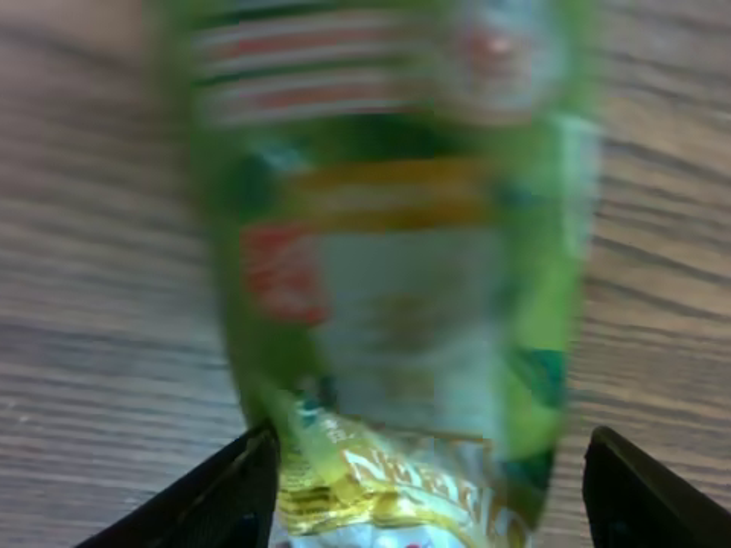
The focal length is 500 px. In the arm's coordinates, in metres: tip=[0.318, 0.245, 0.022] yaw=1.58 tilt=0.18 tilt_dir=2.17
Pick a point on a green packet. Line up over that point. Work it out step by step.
Green packet: pixel (389, 114)
Going straight down, the gripper lands at: (421, 418)
Gap right in the image ≈ -0.004 m
Gap up in the image ≈ 0.062 m
Image right, in the arm's axes = (cos(yaw), sin(yaw)) = (cos(1.58), sin(1.58)) = (-0.009, 1.000)
Image up, in the arm's axes = (-sin(yaw), cos(yaw)) = (-1.000, -0.009)
Move = gap right × image right + gap up × image up = -0.004 × (-0.009, 1.000) + 0.062 × (-1.000, -0.009) = (-0.062, -0.005) m
New position = tip + move = (0.318, 0.245) + (-0.062, -0.005) = (0.256, 0.240) m
Distance to move = √((-0.062)² + (-0.005)²) = 0.062 m
Lined up before moving (within 0.02 m)? 0.062 ≥ 0.02, so no
